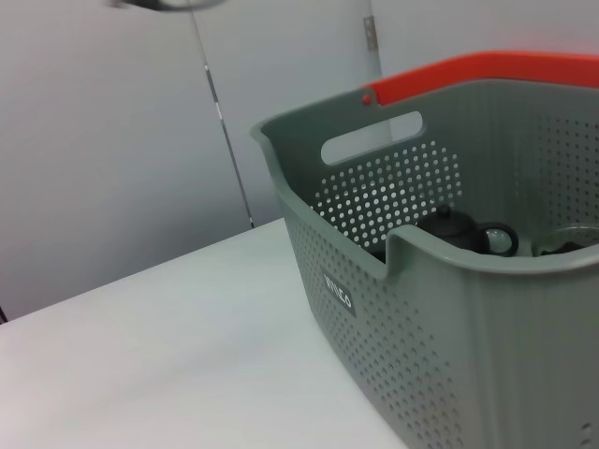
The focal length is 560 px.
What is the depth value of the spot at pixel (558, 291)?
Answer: Approx. 219mm.
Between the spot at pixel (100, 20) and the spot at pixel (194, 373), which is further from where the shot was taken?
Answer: The spot at pixel (100, 20).
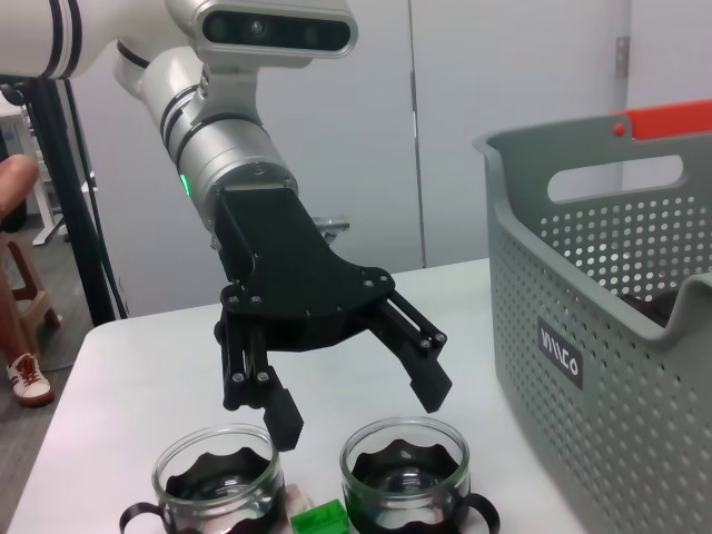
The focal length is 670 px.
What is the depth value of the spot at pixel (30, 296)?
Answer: Approx. 2270mm.
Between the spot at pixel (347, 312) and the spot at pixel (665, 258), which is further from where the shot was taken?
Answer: The spot at pixel (665, 258).
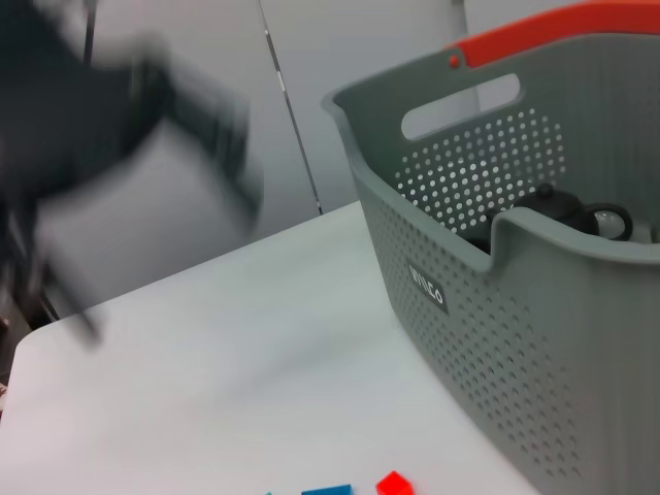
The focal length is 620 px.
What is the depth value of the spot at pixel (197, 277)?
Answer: Approx. 711mm.
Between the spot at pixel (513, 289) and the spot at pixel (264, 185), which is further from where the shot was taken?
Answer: The spot at pixel (264, 185).
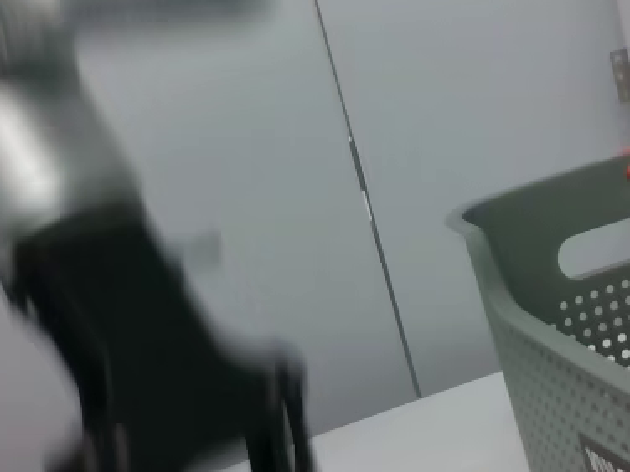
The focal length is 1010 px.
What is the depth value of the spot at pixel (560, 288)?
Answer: Approx. 600mm.
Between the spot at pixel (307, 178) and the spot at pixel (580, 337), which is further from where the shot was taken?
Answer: The spot at pixel (307, 178).
